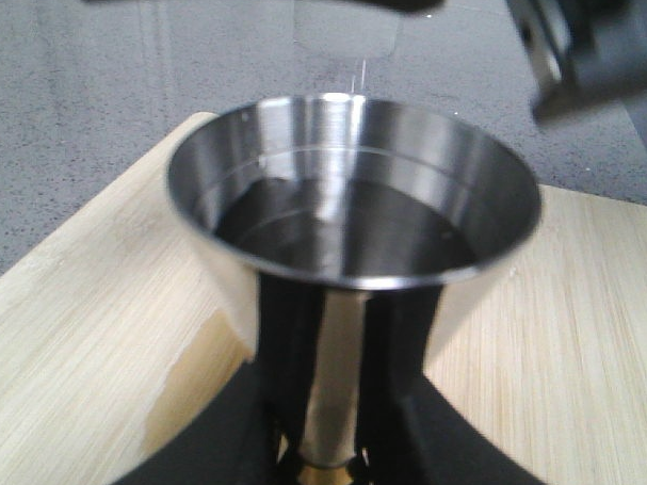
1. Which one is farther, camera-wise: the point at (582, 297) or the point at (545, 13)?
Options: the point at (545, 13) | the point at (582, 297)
the point at (582, 297)
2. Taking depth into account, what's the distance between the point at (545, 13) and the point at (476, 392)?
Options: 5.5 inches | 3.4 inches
5.5 inches
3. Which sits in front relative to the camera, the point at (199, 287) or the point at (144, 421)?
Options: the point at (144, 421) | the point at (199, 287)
the point at (144, 421)
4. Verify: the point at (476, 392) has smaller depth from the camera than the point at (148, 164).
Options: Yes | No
Yes
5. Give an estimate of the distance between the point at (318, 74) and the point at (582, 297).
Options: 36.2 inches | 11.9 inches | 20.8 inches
11.9 inches
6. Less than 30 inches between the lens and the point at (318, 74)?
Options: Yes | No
Yes
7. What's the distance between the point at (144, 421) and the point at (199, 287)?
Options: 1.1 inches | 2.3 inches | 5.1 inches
2.3 inches
